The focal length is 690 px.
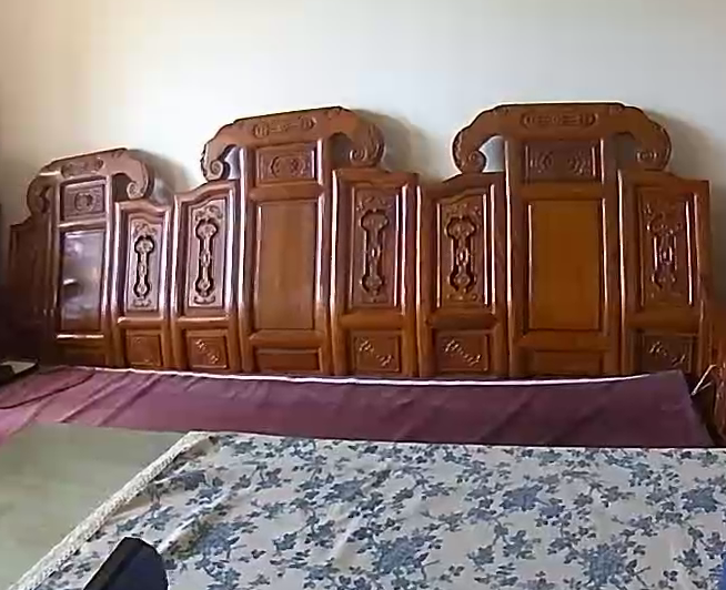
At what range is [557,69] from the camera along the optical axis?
1554 mm

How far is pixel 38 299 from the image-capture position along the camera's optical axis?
2.059 metres

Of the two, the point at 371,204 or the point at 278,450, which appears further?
the point at 371,204

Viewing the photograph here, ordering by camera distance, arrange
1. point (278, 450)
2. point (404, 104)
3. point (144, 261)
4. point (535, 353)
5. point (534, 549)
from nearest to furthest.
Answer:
1. point (534, 549)
2. point (278, 450)
3. point (535, 353)
4. point (404, 104)
5. point (144, 261)

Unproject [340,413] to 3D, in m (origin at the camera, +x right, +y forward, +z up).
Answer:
(-0.050, 1.444, -0.250)

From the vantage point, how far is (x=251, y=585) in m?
0.683

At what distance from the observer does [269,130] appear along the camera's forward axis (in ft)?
5.833

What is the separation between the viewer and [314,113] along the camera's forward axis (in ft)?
5.685

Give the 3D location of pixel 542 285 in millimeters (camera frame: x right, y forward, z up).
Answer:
(416, 1560, 25)

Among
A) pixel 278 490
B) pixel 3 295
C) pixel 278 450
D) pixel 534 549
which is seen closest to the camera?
pixel 534 549

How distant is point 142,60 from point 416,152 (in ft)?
2.937

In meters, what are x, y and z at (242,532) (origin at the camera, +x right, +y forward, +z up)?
(-0.152, 0.790, -0.286)

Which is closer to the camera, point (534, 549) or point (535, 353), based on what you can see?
point (534, 549)

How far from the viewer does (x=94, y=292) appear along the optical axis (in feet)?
6.529

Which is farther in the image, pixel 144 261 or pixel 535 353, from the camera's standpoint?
pixel 144 261

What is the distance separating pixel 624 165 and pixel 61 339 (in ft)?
5.573

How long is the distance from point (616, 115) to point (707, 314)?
1.669 feet

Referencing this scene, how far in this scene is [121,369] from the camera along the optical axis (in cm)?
189.2

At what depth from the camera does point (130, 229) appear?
6.388 feet

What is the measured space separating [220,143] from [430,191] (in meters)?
0.606

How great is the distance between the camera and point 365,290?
1.699 meters

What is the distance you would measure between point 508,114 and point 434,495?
103.8 centimetres

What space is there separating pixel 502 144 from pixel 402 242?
13.38 inches
